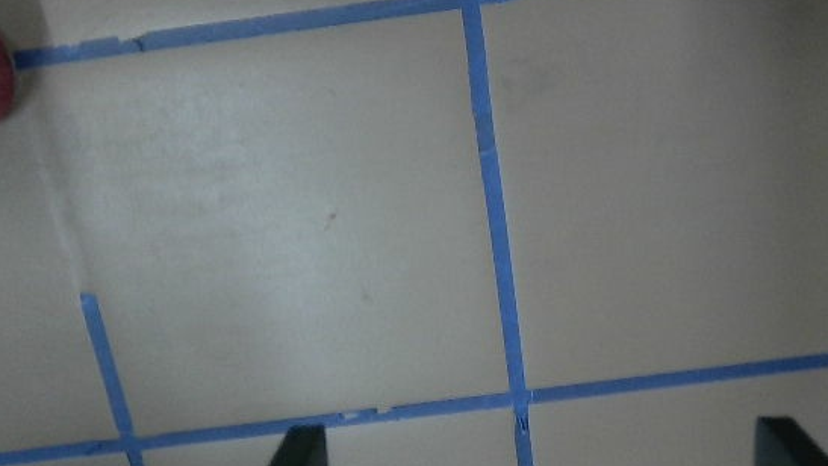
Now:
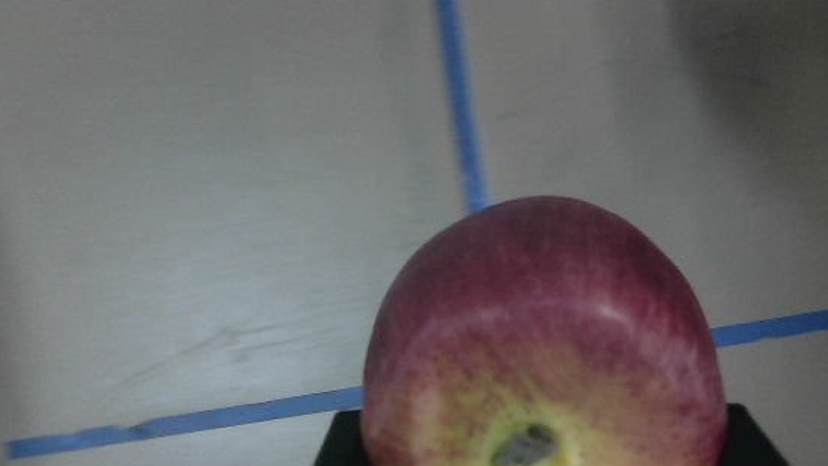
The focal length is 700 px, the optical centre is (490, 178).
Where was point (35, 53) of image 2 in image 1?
out of view
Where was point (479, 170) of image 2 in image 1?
out of view
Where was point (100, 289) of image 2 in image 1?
out of view
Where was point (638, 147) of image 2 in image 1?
out of view
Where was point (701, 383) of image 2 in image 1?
moved
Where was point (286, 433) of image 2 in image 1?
[234, 57]
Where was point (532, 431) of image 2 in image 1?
out of view
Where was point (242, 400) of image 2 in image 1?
[195, 23]
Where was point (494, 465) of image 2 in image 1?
out of view
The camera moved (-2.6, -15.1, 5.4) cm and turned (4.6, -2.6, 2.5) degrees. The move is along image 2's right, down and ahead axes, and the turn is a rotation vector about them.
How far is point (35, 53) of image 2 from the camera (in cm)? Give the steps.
In image 1: out of view, so can't triangulate
Estimated depth: about 30.4 cm
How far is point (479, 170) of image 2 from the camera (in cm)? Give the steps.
In image 1: out of view, so can't triangulate
Estimated depth: about 30.9 cm
